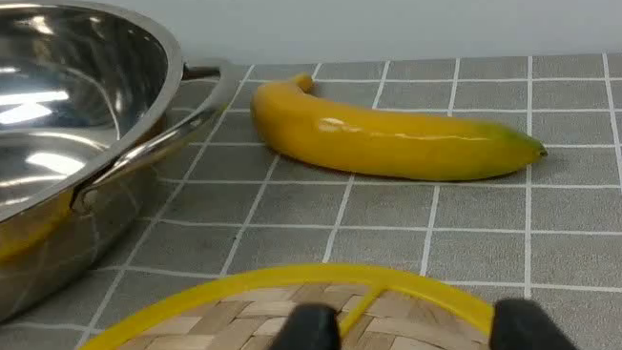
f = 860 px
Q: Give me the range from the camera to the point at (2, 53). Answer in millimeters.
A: 559 mm.
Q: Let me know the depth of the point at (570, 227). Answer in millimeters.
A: 420 mm.
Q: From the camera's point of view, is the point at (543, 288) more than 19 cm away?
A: Yes.
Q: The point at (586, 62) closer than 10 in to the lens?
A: No.
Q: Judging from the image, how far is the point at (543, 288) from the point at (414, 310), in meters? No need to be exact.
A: 0.07 m.
